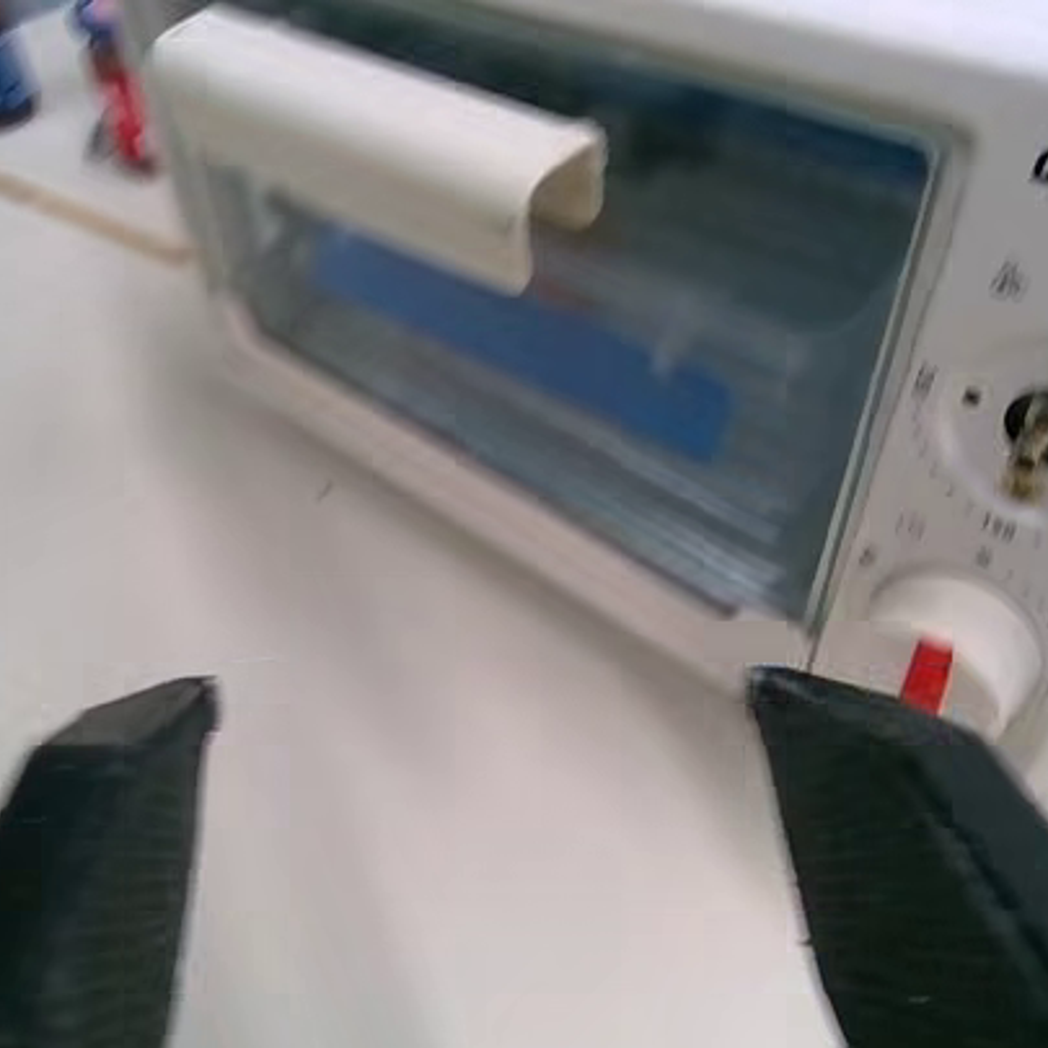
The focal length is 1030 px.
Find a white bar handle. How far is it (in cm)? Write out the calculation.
Pixel: (423, 161)
Opposite edges: (346, 220), (397, 63)
Size in pixels = sqrt((397 - 346)^2 + (220 - 63)^2) = 165 px
Actual size: about 3.4 cm
Distance = focal length * actual size / size in pixels = 1030 * 3.4 / 165 = 21.2 cm
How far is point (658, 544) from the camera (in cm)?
28.6
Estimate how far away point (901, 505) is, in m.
0.200
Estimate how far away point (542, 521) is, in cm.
30.9
